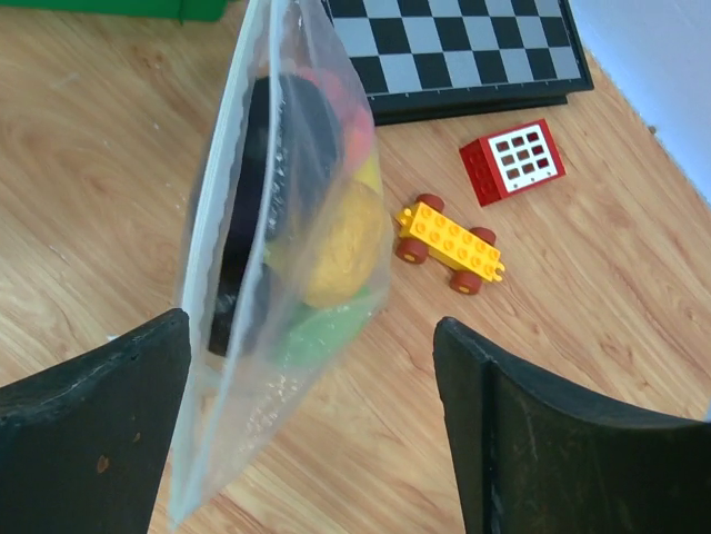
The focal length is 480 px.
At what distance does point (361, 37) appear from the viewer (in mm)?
413

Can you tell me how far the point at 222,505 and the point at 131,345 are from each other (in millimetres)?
285

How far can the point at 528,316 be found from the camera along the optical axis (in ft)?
1.629

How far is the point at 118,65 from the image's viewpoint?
1.170 ft

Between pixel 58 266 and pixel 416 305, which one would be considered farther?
pixel 416 305

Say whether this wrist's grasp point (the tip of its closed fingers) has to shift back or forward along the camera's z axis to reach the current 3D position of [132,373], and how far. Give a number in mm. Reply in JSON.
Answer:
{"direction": "back", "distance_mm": 46}

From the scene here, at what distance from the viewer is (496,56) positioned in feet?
1.566

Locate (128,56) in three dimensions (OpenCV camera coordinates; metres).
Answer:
(-0.178, -0.165, 0.361)

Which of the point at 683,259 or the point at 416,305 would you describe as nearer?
the point at 416,305

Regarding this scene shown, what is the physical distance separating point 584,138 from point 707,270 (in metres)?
0.250

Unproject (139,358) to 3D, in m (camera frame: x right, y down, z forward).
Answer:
(-0.050, 0.021, 0.107)

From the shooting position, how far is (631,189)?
596 millimetres

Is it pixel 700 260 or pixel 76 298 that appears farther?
pixel 700 260

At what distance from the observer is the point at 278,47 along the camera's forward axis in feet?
0.617

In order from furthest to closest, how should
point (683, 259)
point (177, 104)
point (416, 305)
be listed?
point (683, 259), point (416, 305), point (177, 104)

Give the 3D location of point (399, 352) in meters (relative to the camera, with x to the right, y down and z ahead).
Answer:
(0.038, 0.075, 0.426)

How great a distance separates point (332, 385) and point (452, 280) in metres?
0.151

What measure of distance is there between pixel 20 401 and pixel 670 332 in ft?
2.209

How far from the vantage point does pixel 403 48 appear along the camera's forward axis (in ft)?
1.411

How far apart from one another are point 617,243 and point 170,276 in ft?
1.631

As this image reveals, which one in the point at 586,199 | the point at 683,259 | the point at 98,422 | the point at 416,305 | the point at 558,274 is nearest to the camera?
the point at 98,422

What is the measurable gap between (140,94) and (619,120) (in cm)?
55.5

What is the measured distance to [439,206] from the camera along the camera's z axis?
0.437m

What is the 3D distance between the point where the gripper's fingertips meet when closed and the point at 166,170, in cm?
26.7

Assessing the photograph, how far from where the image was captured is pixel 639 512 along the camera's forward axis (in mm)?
57

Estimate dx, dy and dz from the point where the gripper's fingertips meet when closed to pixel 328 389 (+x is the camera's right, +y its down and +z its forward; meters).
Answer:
(-0.009, 0.084, 0.244)

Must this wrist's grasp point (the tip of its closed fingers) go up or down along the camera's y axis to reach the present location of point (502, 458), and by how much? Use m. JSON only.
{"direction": "down", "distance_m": 0.019}
